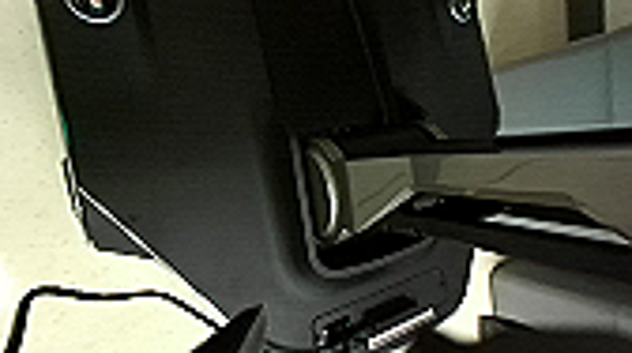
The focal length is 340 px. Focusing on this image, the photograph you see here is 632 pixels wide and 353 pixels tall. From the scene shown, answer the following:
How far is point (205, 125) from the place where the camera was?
1.270 feet

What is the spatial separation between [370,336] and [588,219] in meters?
0.309

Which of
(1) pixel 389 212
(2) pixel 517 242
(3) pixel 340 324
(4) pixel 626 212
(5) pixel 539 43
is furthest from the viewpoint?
(5) pixel 539 43

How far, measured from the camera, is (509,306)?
1077mm

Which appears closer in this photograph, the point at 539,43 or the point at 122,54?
the point at 122,54

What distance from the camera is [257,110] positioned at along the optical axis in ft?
1.336

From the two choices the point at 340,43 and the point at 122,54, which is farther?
the point at 340,43

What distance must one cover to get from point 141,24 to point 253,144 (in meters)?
0.176

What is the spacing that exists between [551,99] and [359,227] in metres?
0.746

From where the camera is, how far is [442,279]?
0.518 m

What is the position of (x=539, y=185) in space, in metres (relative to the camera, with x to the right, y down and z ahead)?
(0.128, 0.005, 0.194)

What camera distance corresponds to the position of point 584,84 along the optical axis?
749mm

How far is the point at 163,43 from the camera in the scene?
37.9 centimetres

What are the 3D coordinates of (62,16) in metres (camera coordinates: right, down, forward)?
(-0.254, -0.161, 0.342)

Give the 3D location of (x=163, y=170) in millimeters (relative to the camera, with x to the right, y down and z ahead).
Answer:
(-165, -6, 370)

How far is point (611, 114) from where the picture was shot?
713 millimetres

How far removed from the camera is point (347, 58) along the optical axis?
51.3 centimetres

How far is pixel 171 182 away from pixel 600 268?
36.6 cm

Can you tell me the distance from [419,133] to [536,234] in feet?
0.713

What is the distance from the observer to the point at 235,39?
1.335 feet

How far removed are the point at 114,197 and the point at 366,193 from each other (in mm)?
257

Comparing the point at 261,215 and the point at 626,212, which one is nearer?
the point at 626,212

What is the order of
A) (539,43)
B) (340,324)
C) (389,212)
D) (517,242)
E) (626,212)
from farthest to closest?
(539,43) > (340,324) > (389,212) > (517,242) > (626,212)
